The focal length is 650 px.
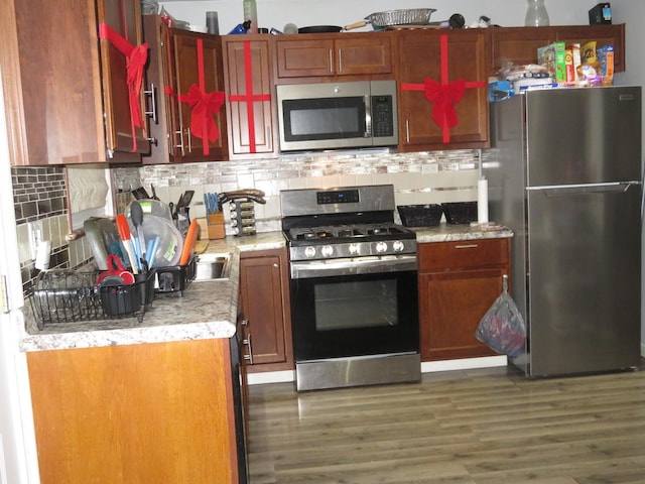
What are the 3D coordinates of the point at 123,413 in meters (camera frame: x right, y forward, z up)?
(-0.55, 1.80, -0.47)

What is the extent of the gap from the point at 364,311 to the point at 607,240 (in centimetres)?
143

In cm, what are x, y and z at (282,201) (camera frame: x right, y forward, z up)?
(-25, 418, 26)

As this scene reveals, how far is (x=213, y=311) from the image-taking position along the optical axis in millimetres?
1934

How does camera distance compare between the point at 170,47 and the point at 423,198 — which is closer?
the point at 170,47

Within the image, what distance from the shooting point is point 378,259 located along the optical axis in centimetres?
367

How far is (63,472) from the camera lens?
179 centimetres

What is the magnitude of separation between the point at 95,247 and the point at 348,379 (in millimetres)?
2037

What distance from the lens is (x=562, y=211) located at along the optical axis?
3664 mm

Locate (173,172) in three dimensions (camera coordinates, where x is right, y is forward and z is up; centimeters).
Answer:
(-95, 419, 44)

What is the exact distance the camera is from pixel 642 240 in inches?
157

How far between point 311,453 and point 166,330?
1.42 meters

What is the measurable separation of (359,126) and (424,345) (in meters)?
1.36

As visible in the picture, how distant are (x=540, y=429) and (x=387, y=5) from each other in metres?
2.75

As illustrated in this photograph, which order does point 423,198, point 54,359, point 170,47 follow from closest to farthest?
point 54,359, point 170,47, point 423,198

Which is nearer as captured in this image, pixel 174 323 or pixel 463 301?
pixel 174 323

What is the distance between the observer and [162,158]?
3.11 m

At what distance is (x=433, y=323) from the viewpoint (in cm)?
384

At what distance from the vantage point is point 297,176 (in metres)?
4.27

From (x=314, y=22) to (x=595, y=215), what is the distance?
2078 mm

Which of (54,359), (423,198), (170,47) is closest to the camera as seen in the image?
(54,359)

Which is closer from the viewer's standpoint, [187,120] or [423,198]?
[187,120]

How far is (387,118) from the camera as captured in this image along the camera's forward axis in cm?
392
